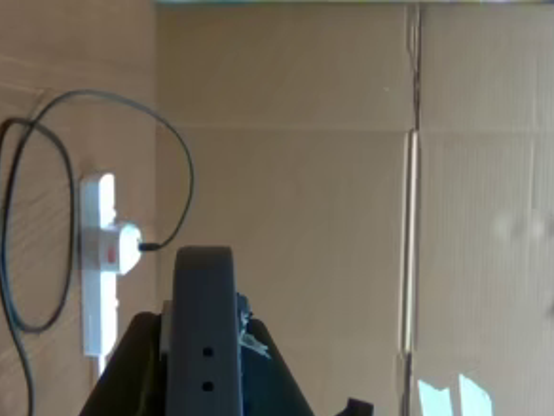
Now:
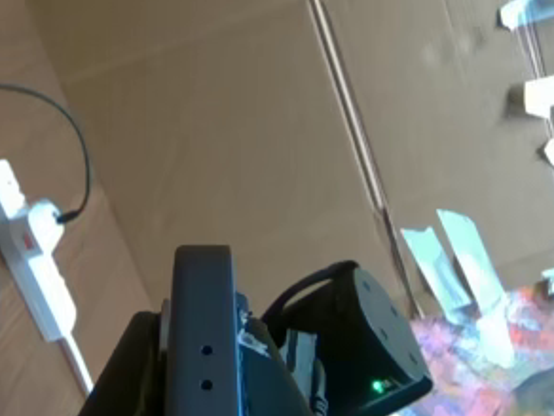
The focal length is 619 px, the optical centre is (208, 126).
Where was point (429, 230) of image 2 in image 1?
[445, 391]
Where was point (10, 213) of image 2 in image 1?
[103, 224]
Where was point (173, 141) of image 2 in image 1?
[238, 215]
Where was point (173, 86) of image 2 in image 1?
[257, 166]
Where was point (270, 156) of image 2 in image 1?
[321, 263]
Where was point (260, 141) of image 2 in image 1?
[317, 246]
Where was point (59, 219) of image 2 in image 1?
[140, 246]
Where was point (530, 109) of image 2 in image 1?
out of view
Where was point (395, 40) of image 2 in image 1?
[474, 200]
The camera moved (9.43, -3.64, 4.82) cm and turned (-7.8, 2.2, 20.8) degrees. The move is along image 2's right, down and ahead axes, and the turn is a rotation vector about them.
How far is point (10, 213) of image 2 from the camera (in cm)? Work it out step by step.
In image 1: (103, 224)
Lens distortion: small
Without the rotation = (103, 224) rotated by (7.8, -2.2, -20.8) degrees = (107, 176)
Parallax in x = 107 - 10 = 97 px
Pixels from centre = 107 - 208 = -101 px
Depth = (focal length * move right - pixels from centre * move ahead) / parallax = (619 * 9.43 - (-101) * 4.82) / 97 = (5837.17 - (-486.82)) / 97 = 6323.99 / 97 = 65.2 cm
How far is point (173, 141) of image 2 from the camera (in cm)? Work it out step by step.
In image 1: (238, 215)
Lens distortion: small
Without the rotation = (238, 215) rotated by (7.8, -2.2, -20.8) degrees = (229, 120)
Parallax in x = 229 - 173 = 56 px
Pixels from centre = 229 - 208 = 21 px
Depth = (focal length * move right - pixels from centre * move ahead) / parallax = (619 * 9.43 - 21 * 4.82) / 56 = (5837.17 - 101.22) / 56 = 5735.95 / 56 = 102.4 cm
